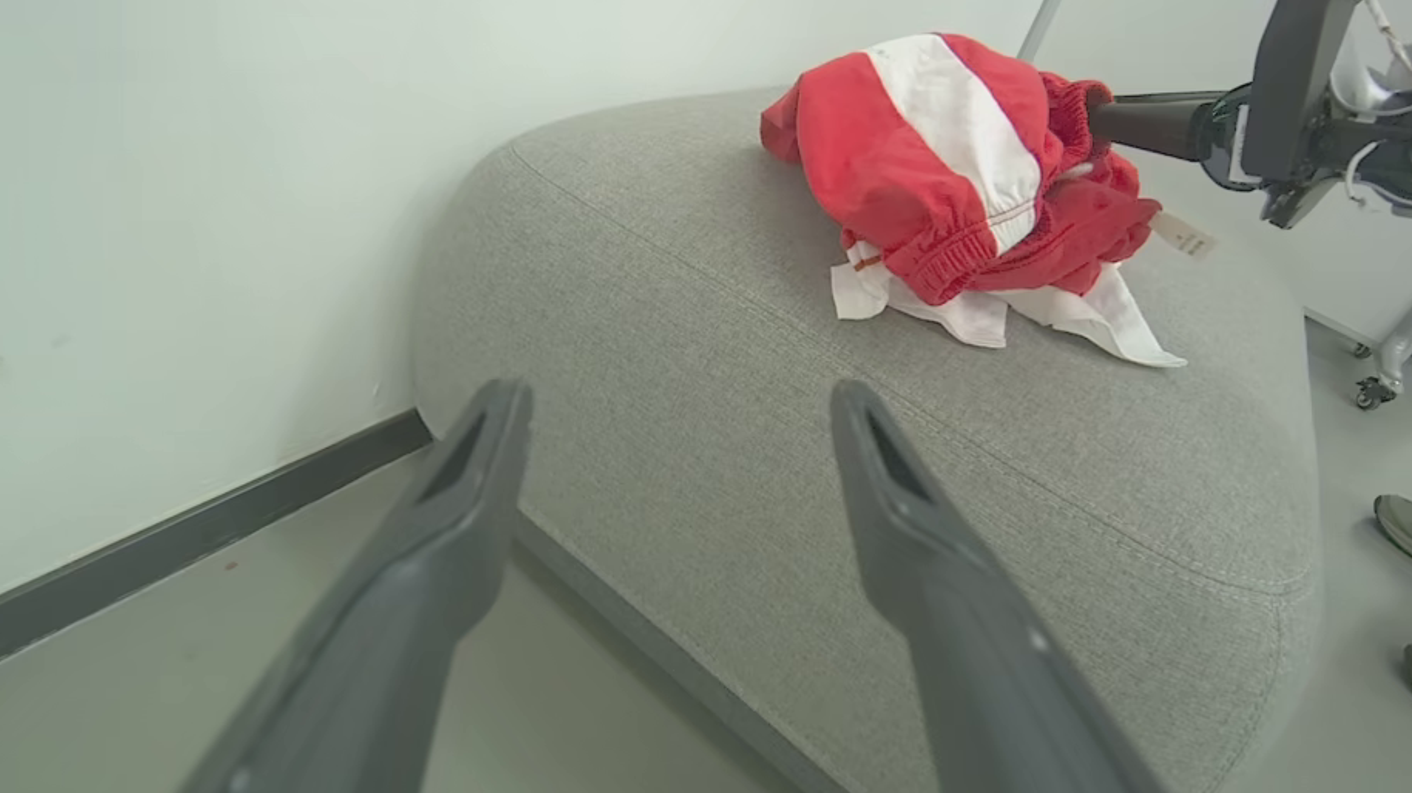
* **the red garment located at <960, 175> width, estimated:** 17 cm
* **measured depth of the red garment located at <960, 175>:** 30 cm
